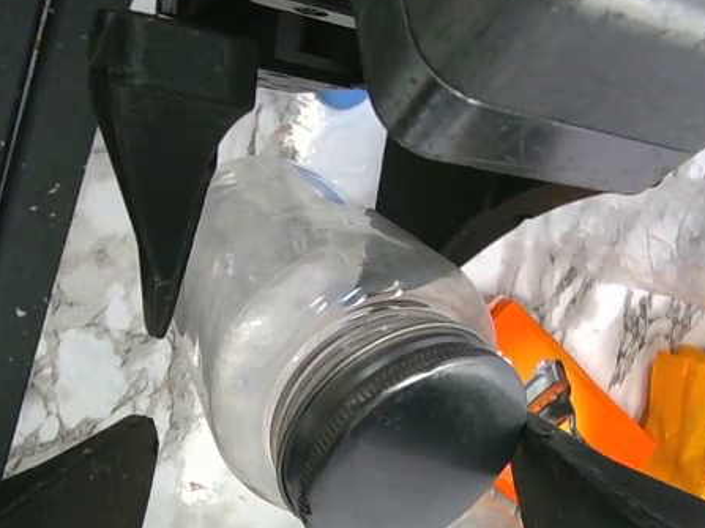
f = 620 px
If a portrait-mode effect kept the foreground crisp and blurred the background, which of the metal lid or the orange snack pack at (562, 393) would end up blurrier? Answer: The orange snack pack
In a mirror-image copy of this picture, where would the metal lid be relative to the orange snack pack: right or left? Answer: Right
If a depth map placed the orange snack pack at the distance where the metal lid really is, would the mapped distance for the orange snack pack be too high or too low? Answer: Too low
If this photo were rotated 180 degrees, which side of the metal lid would the orange snack pack be on: left or right? Answer: Left
